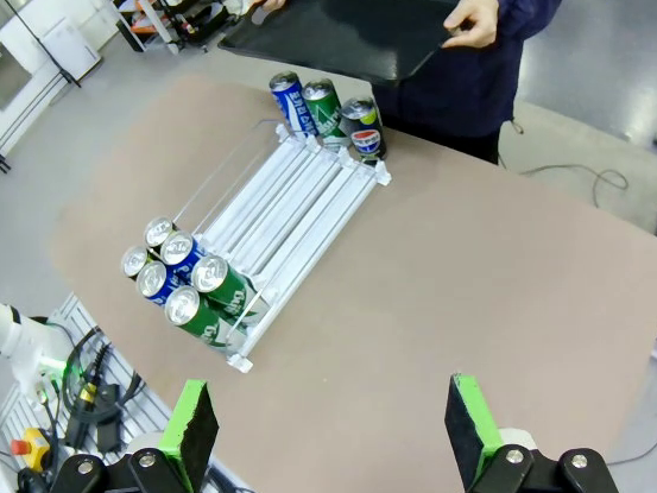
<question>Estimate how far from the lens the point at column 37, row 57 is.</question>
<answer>3112 mm</answer>
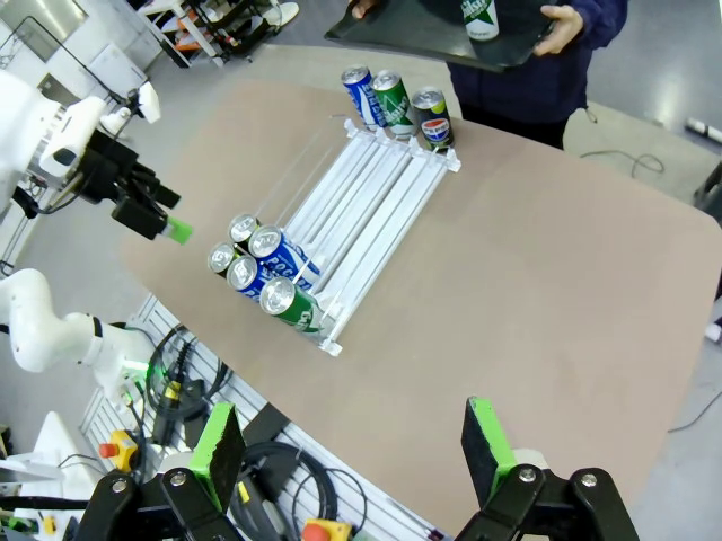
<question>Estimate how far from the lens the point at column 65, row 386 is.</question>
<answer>2133 mm</answer>
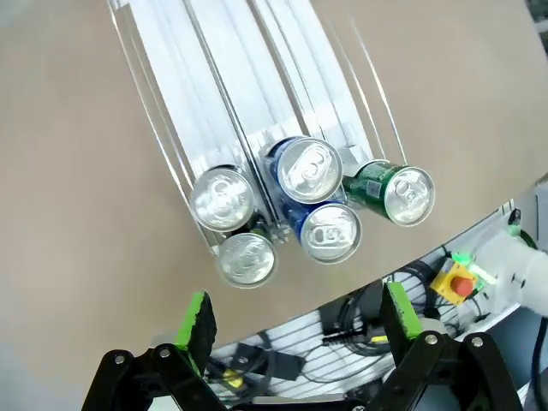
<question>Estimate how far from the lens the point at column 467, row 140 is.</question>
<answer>397 mm</answer>
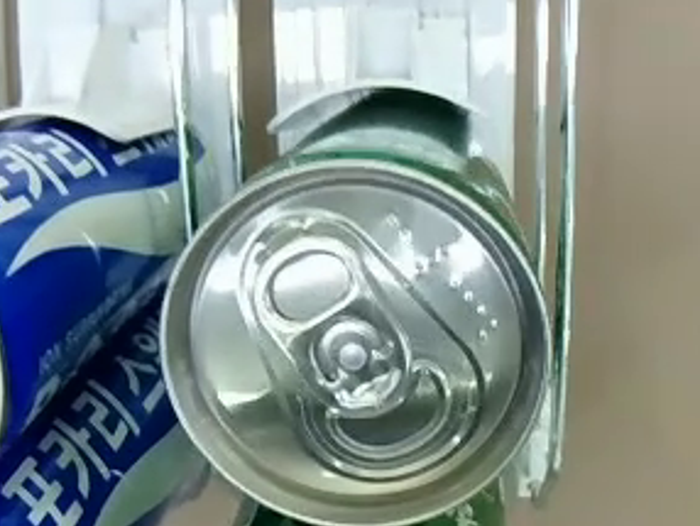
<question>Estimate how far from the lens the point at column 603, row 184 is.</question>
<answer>245 mm</answer>
